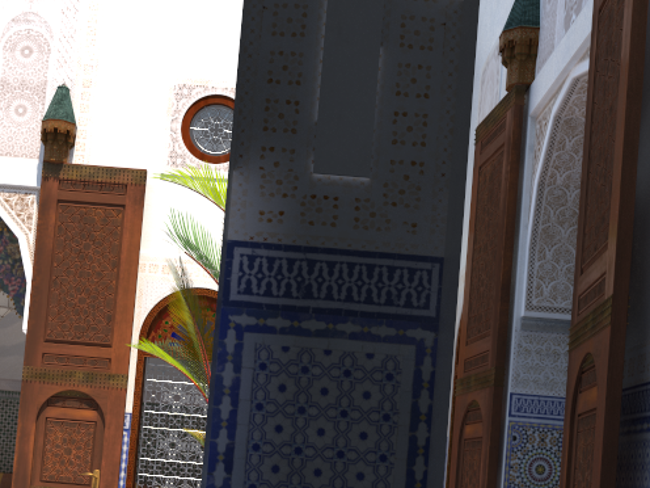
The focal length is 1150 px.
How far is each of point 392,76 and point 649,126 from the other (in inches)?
66.7

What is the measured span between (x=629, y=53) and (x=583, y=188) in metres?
0.55

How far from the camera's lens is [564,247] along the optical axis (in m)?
4.60

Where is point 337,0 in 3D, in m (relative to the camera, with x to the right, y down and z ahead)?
(0.02, -0.35, 1.74)

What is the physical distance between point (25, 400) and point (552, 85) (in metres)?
3.27

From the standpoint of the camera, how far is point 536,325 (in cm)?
456

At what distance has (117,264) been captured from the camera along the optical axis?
626 centimetres

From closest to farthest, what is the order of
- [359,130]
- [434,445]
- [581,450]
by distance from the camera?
[434,445]
[359,130]
[581,450]

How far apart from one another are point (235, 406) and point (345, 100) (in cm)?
47

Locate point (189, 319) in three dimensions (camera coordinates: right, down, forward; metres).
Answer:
(-0.65, 0.36, 5.52)

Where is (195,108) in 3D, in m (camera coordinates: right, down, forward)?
(-0.72, -0.74, 6.54)

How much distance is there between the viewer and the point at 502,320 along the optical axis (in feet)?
15.0

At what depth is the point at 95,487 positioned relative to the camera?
6.00m

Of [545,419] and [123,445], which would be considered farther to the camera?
[123,445]

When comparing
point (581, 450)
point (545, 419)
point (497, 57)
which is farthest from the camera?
point (497, 57)

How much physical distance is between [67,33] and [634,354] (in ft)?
14.5

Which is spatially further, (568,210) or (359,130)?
(568,210)

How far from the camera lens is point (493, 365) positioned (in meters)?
4.56

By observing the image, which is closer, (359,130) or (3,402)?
(359,130)

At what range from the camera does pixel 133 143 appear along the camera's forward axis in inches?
255

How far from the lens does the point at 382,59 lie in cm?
174

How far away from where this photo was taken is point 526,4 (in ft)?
15.9

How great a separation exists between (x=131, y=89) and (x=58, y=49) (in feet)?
1.55
